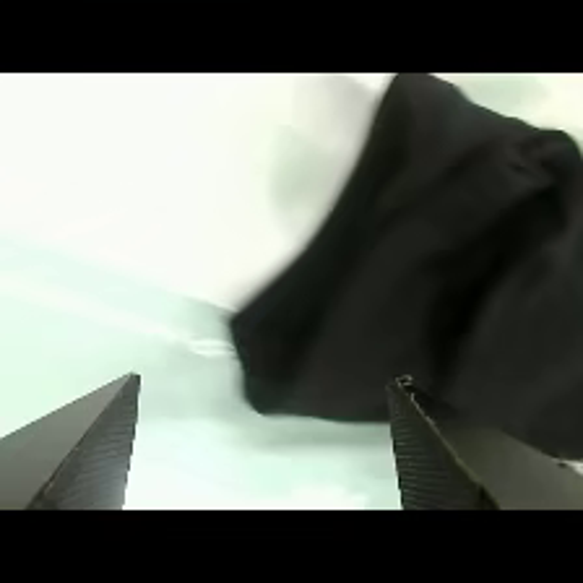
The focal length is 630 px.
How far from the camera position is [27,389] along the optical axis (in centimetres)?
25.4

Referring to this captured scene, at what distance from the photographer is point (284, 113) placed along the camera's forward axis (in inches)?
9.76

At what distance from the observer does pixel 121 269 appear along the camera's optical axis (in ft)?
0.812

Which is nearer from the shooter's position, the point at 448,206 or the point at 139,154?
the point at 139,154

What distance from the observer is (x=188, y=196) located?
0.246m

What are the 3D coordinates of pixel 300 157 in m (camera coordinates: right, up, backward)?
(0.012, 0.060, -0.259)

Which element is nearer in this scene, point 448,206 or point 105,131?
point 105,131

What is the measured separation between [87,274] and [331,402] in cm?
14.7

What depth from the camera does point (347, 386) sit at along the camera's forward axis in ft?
1.073

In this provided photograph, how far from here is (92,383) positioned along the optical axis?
26.4cm

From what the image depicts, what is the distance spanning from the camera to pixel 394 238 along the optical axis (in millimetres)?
297

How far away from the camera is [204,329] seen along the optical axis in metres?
0.276

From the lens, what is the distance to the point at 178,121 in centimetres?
23.1

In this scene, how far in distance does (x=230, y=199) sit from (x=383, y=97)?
0.257 feet

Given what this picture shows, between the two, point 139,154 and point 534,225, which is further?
point 534,225

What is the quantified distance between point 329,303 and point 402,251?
4.4 centimetres

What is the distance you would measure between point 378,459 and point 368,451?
1.1 cm

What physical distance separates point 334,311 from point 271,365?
0.040 m

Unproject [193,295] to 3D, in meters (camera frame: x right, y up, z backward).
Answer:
(-0.033, 0.003, -0.266)

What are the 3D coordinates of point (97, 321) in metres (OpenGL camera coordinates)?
(-0.070, -0.008, -0.253)

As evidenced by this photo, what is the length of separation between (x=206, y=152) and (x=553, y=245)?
206 millimetres
